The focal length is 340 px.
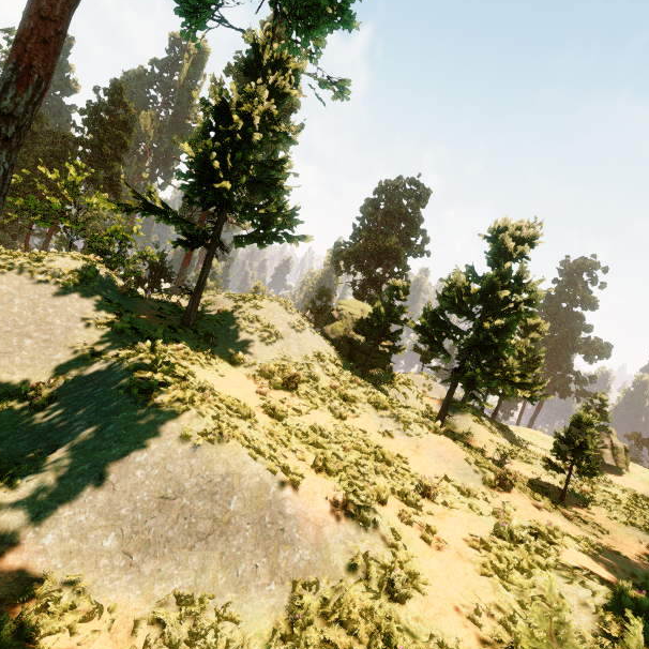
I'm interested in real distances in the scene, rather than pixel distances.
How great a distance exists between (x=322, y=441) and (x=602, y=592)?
6.78m

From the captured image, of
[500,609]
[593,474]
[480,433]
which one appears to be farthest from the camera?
[480,433]

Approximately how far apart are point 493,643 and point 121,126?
4827cm

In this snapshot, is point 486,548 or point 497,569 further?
point 486,548

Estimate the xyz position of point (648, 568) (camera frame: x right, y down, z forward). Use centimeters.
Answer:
(919, 691, 977)

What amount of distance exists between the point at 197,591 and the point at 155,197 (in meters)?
11.5

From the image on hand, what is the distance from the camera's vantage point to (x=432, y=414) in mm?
20124

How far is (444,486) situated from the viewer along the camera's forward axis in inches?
415

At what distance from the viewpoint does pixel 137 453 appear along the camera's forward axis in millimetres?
6796

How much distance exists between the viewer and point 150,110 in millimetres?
67405

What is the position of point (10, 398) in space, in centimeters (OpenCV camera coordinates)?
(-811, 192, 891)

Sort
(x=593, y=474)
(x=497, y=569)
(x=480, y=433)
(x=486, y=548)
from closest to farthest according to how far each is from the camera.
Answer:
(x=497, y=569) < (x=486, y=548) < (x=593, y=474) < (x=480, y=433)

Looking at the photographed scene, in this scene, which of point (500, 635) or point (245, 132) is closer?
point (500, 635)

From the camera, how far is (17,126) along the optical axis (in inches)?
244

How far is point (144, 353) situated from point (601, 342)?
75333mm

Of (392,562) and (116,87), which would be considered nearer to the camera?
(392,562)

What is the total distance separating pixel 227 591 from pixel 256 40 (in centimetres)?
1612

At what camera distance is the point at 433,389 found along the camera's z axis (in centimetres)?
2760

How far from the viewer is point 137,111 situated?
37.6 m

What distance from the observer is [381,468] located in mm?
9970

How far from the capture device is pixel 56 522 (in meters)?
5.86

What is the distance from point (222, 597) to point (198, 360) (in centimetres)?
803

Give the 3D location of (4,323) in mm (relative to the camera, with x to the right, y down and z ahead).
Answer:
(-9375, -18, 10089)
